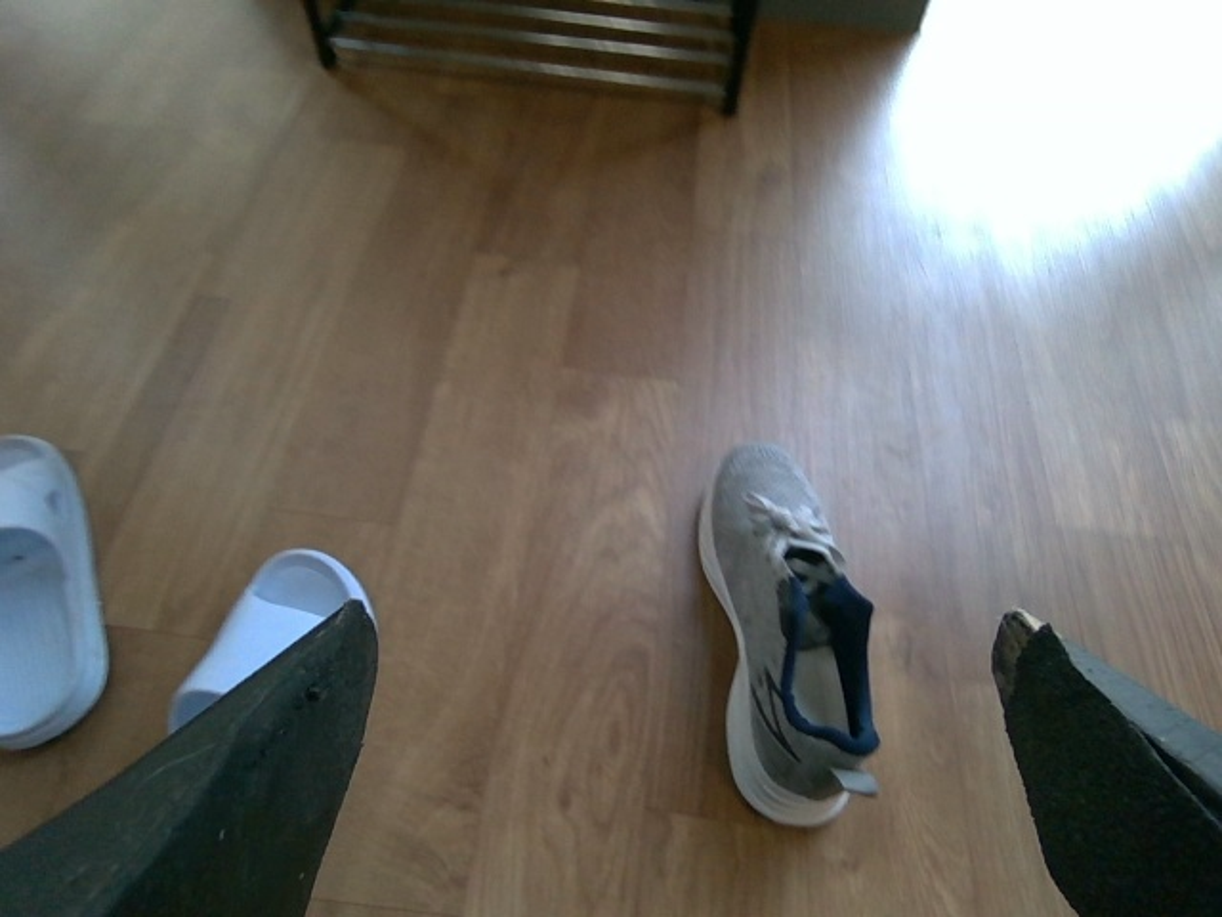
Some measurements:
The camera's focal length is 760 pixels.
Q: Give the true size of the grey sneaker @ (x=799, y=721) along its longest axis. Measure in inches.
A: 10.2
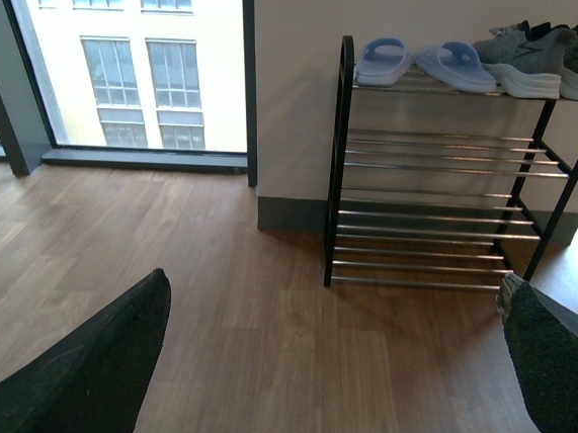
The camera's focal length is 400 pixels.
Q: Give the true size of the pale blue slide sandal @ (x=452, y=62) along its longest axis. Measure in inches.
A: 6.2
